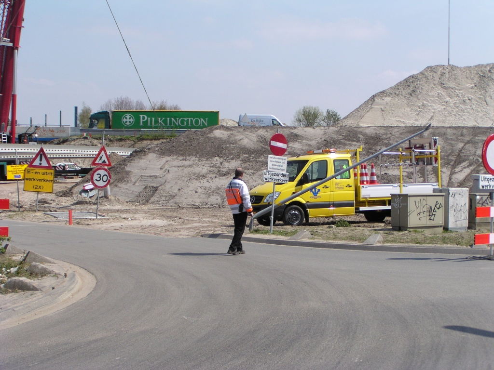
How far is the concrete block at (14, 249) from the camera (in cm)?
986.7
